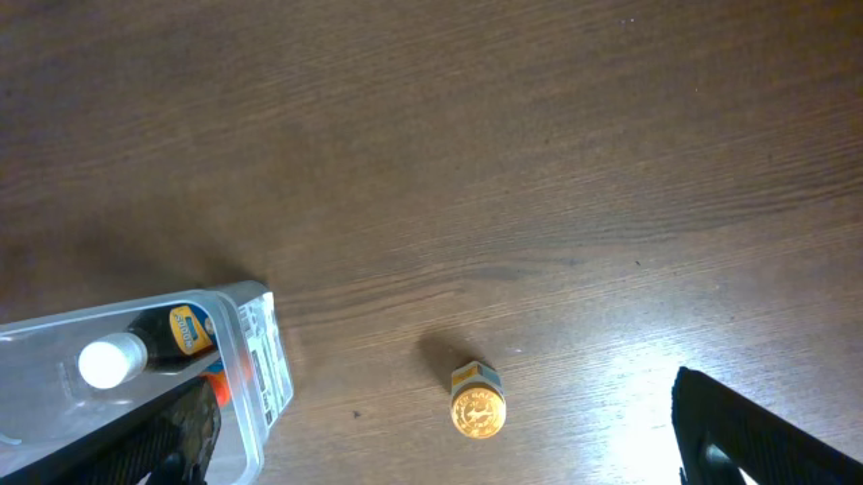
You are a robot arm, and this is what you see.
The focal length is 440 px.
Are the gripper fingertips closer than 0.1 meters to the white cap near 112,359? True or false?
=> False
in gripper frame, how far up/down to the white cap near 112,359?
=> 0.099 meters down
